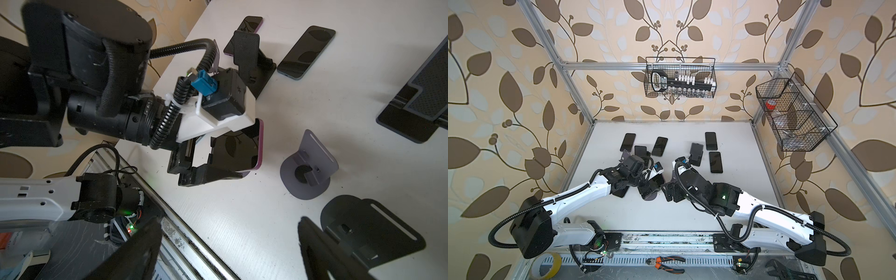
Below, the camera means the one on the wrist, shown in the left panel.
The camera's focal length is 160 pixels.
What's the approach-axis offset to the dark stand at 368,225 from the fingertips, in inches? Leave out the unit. 2.4
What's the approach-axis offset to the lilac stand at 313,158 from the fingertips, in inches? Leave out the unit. 5.3
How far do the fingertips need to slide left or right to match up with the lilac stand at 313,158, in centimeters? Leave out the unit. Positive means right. +12.5
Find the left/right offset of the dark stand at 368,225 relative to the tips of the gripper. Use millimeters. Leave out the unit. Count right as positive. +165
